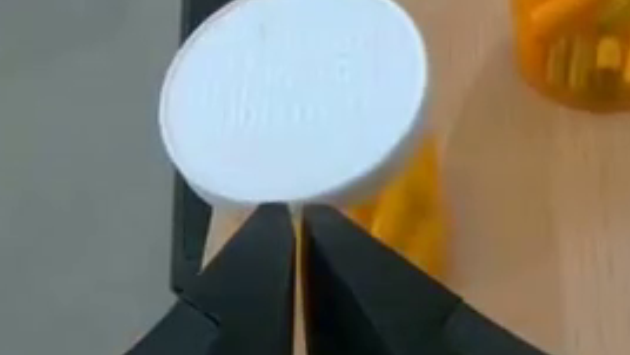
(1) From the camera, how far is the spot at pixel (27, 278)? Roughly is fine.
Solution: It's about 1.40 m away.
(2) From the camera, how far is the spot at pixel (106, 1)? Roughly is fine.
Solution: It's about 1.71 m away.
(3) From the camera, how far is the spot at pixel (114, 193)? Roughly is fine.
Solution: It's about 1.45 m away.
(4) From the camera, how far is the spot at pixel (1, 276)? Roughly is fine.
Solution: It's about 1.42 m away.
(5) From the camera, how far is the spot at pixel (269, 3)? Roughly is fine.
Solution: It's about 0.14 m away.
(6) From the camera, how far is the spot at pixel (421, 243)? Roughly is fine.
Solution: It's about 0.16 m away.
